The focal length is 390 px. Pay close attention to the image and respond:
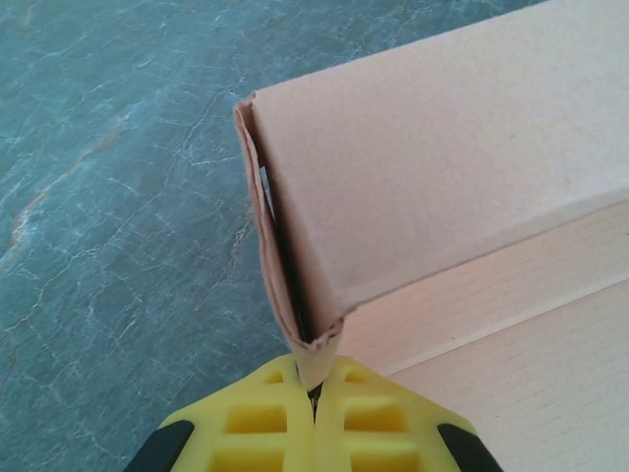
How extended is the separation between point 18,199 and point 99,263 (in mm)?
66

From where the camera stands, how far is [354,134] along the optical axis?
2.81 inches

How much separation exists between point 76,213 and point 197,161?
0.205 ft

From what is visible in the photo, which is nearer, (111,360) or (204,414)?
(204,414)

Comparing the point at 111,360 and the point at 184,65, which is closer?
the point at 111,360

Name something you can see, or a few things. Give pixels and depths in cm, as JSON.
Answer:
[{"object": "box", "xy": [441, 178], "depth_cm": 6.7}]

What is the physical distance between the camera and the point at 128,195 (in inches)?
7.39

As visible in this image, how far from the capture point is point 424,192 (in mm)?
66

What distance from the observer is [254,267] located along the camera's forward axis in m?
0.16

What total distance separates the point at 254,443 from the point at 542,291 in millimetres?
127

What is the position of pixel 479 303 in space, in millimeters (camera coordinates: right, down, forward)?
(63, 25, 142)

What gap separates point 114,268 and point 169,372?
5.5 cm

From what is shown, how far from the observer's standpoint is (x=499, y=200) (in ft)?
0.21

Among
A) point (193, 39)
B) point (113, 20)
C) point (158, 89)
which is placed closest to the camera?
point (158, 89)

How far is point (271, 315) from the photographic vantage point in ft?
0.49

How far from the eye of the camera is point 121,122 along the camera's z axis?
21.6 centimetres

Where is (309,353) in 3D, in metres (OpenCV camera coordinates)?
(0.000, 0.020, 0.066)

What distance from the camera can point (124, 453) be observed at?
12.8 centimetres
